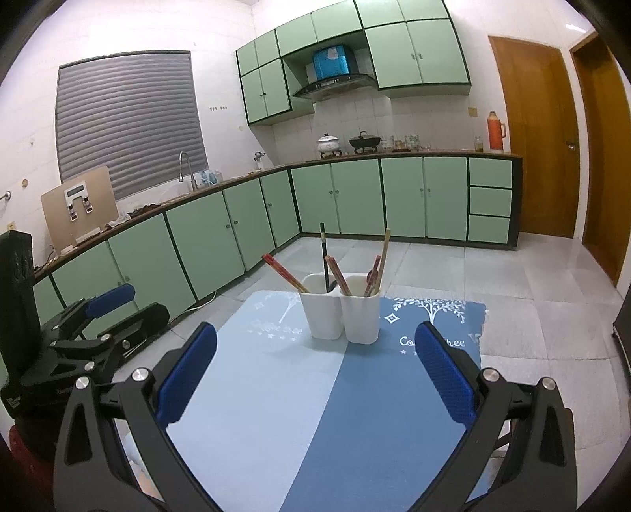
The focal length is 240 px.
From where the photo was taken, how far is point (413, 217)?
6.260 ft

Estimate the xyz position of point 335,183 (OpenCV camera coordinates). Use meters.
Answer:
(0.174, -0.679, 2.139)

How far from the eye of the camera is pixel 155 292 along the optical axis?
51.34 inches

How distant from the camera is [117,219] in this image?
1.138 metres

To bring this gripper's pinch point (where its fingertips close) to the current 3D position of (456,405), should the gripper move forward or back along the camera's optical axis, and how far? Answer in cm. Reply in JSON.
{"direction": "back", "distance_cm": 6.3}

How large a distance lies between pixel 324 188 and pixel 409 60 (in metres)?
1.446

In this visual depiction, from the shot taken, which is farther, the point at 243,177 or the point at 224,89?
the point at 224,89

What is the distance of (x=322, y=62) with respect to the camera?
70.89 inches

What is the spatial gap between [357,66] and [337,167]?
4.013 feet

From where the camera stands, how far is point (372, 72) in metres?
1.884

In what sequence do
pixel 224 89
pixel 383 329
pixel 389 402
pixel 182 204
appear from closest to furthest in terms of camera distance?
1. pixel 389 402
2. pixel 383 329
3. pixel 182 204
4. pixel 224 89

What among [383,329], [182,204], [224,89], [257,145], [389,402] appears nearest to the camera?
[389,402]

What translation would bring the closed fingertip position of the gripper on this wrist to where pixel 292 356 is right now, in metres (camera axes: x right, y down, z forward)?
(-0.048, 0.161, 0.323)

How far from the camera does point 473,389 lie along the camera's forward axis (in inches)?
2.40

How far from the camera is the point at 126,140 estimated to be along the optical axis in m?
1.333

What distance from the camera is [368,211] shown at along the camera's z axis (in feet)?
6.888

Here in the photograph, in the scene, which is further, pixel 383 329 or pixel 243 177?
pixel 243 177

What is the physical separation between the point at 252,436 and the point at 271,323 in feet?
0.958

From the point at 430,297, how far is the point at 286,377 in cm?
116.0

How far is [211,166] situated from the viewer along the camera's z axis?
2128 millimetres

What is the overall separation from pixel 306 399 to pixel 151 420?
0.362 metres

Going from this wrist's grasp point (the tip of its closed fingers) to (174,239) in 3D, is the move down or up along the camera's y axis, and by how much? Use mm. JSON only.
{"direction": "up", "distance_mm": 155}

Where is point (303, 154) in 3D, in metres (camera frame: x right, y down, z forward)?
(-0.150, -1.230, 2.719)

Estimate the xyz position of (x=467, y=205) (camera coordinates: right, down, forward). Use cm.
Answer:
(118.8, -41.0, 160.3)

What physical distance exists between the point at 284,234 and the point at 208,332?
229.3 centimetres

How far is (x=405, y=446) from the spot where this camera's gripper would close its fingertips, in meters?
0.282
